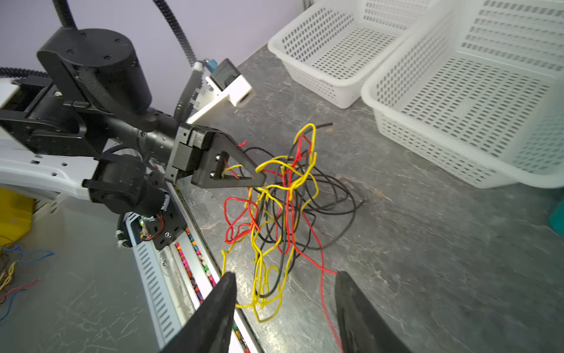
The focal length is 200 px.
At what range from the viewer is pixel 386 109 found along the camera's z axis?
305 millimetres

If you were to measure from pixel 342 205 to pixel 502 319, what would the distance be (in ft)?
0.76

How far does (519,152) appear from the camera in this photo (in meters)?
0.31

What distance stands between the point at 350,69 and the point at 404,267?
17.09 inches

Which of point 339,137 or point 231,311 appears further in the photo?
point 339,137

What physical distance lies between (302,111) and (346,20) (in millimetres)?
310

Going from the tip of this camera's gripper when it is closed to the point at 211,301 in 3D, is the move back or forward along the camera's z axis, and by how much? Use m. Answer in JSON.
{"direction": "back", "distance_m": 0.024}

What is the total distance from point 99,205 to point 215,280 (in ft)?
1.30

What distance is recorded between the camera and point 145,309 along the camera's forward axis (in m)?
0.36

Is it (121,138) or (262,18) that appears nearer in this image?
(121,138)

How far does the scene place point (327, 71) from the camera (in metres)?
0.53

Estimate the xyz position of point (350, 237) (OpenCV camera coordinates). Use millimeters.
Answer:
(110, 107, 333)

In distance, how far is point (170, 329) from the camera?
0.34 m

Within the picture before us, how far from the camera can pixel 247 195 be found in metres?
0.42

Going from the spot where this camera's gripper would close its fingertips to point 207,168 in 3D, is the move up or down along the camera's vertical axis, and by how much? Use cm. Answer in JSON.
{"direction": "up", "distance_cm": 5.2}

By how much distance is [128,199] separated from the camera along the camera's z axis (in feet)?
1.16

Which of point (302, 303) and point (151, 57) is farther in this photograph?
point (151, 57)

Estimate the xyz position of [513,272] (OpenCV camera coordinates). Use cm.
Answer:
(30.5, 12.9, 26.4)

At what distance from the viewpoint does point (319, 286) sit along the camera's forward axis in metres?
0.31

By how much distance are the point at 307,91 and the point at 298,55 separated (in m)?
0.10

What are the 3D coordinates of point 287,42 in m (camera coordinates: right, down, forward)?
(0.005, -0.302, 0.504)

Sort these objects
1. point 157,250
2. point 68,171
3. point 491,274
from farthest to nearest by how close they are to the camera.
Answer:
point 157,250, point 68,171, point 491,274

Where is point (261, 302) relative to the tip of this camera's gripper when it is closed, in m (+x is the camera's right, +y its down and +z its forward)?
(-0.038, 0.151, 0.227)

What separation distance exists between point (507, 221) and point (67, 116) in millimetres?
588

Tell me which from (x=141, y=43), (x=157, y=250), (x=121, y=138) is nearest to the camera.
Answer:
(x=121, y=138)

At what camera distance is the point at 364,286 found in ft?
0.97

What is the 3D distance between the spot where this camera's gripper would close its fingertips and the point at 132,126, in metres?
0.23
